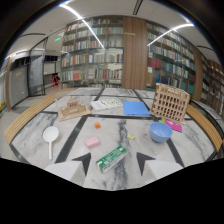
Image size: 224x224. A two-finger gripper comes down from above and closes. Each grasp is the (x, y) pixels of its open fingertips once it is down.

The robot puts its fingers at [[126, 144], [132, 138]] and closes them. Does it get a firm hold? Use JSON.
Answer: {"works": false, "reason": "finger_hits_object"}

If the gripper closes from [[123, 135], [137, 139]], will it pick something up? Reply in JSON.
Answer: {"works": true}

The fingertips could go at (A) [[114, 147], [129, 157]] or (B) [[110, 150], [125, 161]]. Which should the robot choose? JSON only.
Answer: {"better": "B", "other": "off_balance"}

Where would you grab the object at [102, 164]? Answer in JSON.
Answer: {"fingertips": [[105, 153], [119, 166]]}

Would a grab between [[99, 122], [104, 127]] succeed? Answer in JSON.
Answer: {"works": false, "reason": "misses"}

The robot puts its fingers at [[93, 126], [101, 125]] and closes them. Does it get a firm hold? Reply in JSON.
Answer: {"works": true}

